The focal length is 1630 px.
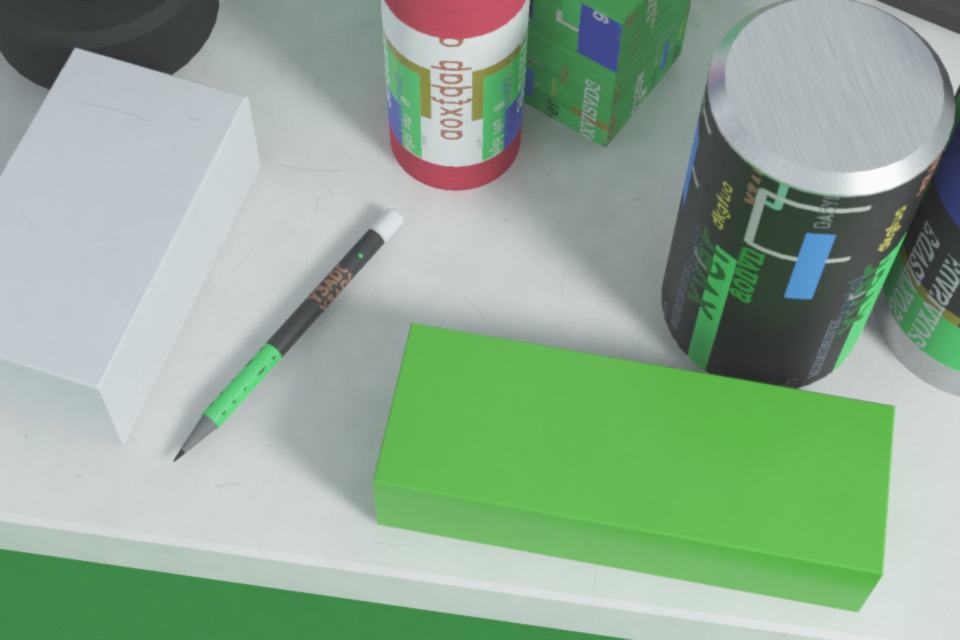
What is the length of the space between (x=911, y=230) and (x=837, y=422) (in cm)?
6.4

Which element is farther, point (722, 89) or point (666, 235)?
point (666, 235)

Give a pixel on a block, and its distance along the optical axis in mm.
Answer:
(637, 467), 474 mm

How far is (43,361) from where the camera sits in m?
0.48

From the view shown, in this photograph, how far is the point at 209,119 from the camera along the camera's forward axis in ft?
1.72

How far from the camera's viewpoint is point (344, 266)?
0.54 meters

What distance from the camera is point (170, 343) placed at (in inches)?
20.69

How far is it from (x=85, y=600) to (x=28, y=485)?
3.103 ft

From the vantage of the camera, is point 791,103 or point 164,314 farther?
point 164,314

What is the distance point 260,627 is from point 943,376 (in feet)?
3.20

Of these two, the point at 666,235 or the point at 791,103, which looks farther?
the point at 666,235

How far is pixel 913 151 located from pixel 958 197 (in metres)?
0.04

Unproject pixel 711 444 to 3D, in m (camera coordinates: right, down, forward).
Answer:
(0.068, 0.036, 0.477)

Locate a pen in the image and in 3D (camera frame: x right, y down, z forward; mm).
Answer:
[293, 328], at (-60, 3, 525)

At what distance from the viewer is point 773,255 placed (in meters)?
0.45

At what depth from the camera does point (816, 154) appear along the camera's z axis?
0.42 metres

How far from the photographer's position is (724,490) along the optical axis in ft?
1.54

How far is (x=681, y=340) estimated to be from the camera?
1.711 ft

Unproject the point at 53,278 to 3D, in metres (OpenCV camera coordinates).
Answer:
(-0.129, -0.013, 0.494)
